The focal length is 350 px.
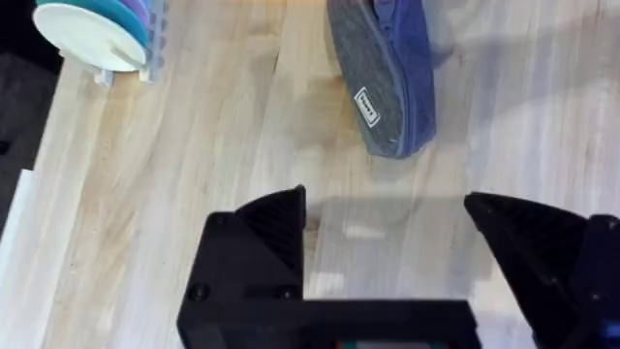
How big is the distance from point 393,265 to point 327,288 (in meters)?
0.074

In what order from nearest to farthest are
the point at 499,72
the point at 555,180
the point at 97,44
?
the point at 555,180 < the point at 499,72 < the point at 97,44

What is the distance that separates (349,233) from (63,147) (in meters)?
0.400

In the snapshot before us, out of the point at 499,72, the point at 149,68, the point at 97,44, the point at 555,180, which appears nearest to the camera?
the point at 555,180

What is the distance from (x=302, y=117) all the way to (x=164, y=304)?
0.895 feet

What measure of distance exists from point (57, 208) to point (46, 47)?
1.139m

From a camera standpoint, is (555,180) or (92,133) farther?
(92,133)

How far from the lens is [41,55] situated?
1.275 m

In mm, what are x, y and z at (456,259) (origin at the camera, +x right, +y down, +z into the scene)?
(151, 82, 357)

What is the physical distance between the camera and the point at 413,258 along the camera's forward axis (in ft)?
1.200

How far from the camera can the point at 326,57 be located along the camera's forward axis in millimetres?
418

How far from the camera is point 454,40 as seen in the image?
1.282ft

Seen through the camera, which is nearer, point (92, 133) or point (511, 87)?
point (511, 87)

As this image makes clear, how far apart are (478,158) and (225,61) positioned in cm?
31.8

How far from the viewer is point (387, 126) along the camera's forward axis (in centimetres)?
33.5

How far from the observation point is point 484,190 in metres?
0.361

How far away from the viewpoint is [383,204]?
1.246 ft

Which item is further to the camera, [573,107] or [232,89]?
[232,89]

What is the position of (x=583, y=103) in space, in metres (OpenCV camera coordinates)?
(0.278, -0.076, 0.355)

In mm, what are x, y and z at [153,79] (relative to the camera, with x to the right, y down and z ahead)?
(-201, -129, 463)

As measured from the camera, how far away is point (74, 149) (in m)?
0.473

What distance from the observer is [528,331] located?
33.6 cm

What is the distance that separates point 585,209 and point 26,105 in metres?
2.016
